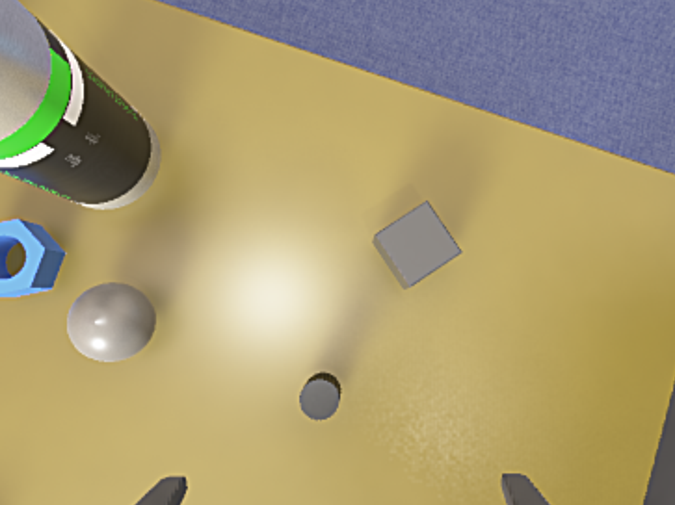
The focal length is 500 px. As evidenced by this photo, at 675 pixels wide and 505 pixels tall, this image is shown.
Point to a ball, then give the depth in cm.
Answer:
[110, 322], 26.1 cm

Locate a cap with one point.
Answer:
[320, 396]

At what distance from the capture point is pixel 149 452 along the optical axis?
0.962 ft

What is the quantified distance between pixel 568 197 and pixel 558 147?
0.03 meters

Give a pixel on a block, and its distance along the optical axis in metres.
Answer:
[415,246], 0.268 metres

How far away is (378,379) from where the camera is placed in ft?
0.96

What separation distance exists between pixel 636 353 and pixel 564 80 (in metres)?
0.91

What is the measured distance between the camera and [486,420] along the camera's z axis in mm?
289

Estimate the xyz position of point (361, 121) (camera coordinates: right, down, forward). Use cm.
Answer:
(1.6, -8.1, 31.3)

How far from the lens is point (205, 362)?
0.30 m

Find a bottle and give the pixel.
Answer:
(12, 90)

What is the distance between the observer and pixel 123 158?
27.1 cm

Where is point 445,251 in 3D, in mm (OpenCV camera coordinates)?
(59, 0, 267)

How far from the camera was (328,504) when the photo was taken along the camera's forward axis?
28.7 centimetres

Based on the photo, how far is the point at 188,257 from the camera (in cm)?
30.6

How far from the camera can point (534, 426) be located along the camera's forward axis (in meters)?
0.29
